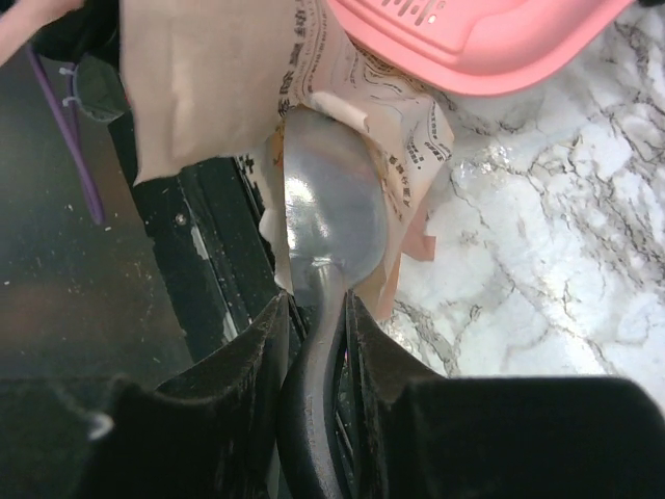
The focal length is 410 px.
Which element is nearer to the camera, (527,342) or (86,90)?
(527,342)

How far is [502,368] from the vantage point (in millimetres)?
337

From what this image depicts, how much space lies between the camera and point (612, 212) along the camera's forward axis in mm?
308

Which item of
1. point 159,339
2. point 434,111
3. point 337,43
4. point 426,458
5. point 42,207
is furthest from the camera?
point 42,207

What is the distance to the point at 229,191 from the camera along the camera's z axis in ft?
1.340

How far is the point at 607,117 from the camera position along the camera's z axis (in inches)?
12.06

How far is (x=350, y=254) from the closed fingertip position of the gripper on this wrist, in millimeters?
24

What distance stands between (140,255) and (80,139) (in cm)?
15.4

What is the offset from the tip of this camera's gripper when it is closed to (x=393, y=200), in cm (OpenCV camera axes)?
(3.6, -4.6, 5.8)

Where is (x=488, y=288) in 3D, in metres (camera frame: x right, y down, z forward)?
(0.127, 0.030, 0.338)

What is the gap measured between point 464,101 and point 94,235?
0.414 m

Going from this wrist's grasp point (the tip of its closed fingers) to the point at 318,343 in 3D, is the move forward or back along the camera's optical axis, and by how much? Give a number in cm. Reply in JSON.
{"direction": "back", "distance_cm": 2.8}

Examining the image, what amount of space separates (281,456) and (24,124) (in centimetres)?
56.2

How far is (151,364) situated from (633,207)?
18.65 inches

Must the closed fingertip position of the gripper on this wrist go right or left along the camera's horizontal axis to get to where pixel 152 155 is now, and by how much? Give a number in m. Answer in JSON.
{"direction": "left", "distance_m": 0.058}

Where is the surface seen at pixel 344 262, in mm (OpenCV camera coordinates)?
(4, 4, 158)

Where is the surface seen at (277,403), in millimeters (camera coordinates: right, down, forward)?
(-15, 40, 107)

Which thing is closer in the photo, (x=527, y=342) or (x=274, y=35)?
(x=274, y=35)

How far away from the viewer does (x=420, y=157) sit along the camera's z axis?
0.243 m

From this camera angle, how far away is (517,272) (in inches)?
13.00

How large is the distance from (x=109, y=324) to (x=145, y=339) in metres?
0.052

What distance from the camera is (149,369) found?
443 mm

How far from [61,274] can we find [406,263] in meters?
0.405

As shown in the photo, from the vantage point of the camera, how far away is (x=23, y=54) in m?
0.475

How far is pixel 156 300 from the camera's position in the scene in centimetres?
43.7

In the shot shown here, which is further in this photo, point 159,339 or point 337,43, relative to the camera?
point 159,339

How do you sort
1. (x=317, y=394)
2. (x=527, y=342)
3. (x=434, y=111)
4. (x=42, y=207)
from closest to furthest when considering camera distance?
(x=317, y=394), (x=434, y=111), (x=527, y=342), (x=42, y=207)
